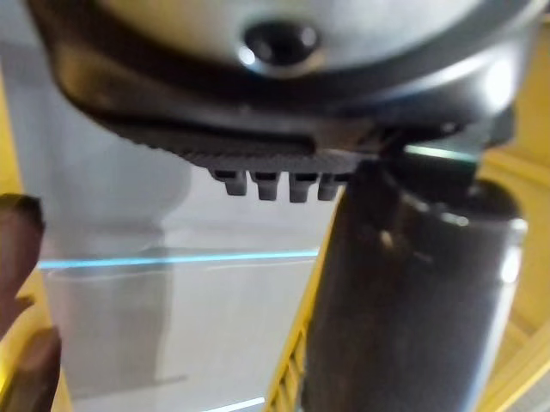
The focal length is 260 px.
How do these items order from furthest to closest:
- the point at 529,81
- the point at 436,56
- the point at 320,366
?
the point at 529,81, the point at 320,366, the point at 436,56

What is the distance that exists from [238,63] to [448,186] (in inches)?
1.65

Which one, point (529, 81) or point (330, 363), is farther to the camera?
point (529, 81)

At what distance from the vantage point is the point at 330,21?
0.148 feet

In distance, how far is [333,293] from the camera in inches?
2.33

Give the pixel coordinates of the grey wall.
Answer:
(112, 327)

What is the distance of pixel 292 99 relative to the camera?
0.148 feet

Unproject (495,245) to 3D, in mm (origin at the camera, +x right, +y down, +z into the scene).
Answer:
(31, 4, 39)

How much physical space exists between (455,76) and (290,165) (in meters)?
0.045

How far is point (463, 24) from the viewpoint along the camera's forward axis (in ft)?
0.137

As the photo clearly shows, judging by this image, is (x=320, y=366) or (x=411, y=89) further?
(x=320, y=366)

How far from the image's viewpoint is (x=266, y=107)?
4.6 centimetres

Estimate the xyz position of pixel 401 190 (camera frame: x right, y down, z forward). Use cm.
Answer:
(2.1, -0.5, 4.6)

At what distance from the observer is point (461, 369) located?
0.152 ft

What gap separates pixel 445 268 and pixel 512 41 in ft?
0.127

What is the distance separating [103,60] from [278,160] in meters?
0.043

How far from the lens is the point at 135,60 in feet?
0.146

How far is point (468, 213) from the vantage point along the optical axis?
0.130ft
